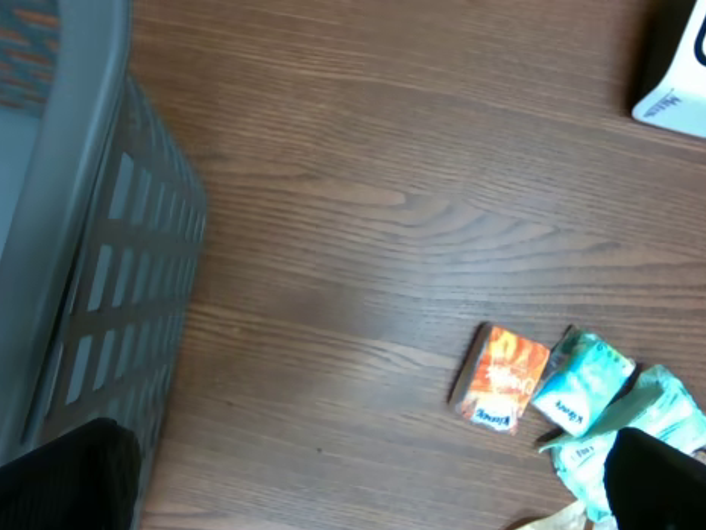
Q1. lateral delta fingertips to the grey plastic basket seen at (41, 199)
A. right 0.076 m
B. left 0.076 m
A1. B

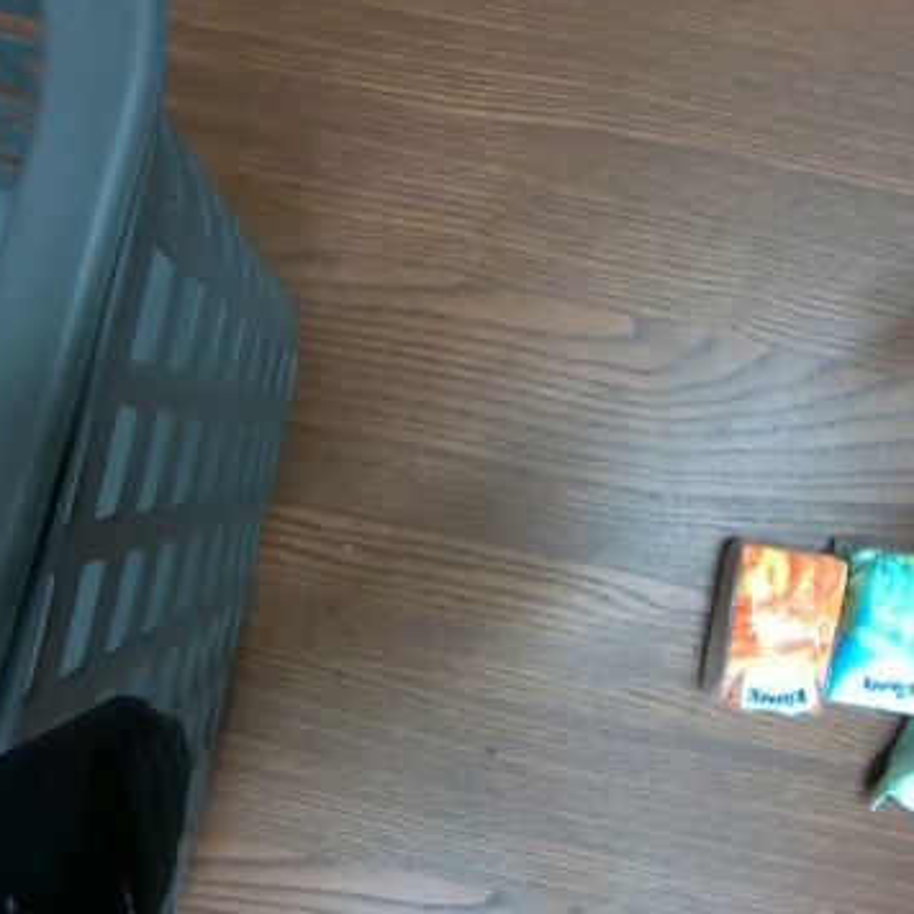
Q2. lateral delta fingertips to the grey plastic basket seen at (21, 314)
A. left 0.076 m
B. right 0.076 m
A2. A

